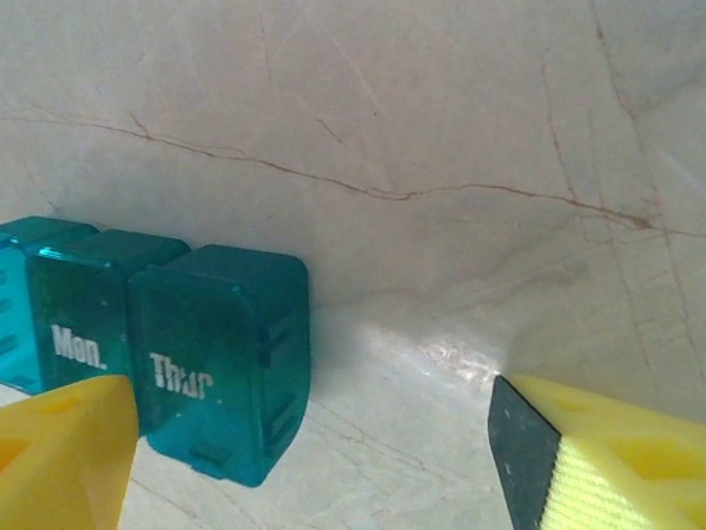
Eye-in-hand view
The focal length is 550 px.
<question>What's the actual width across the container @ (186, 349), in centimeters?</question>
<answer>3.4 cm</answer>
<question>What's the camera's distance to the container @ (186, 349), in centimeters?</question>
<answer>9.8 cm</answer>
